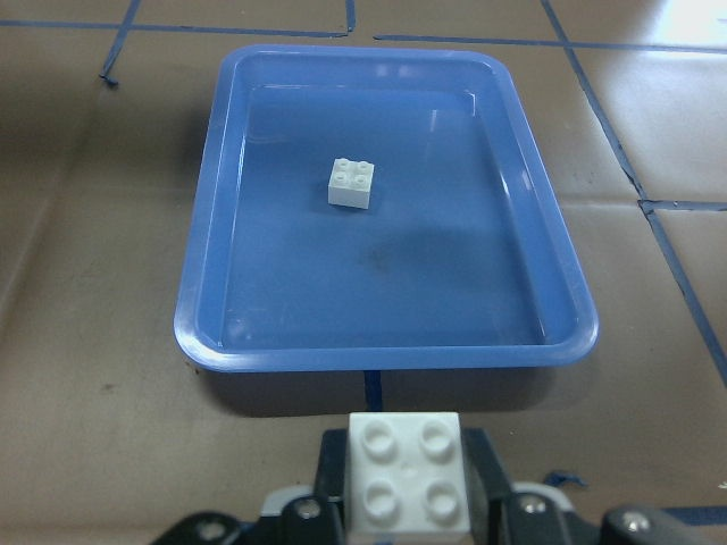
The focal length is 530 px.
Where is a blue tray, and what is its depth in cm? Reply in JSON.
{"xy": [456, 273], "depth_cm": 38.7}
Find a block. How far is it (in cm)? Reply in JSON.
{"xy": [404, 464], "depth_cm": 14.2}
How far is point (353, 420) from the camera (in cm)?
15.0
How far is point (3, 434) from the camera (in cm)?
30.0
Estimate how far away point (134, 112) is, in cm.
47.5
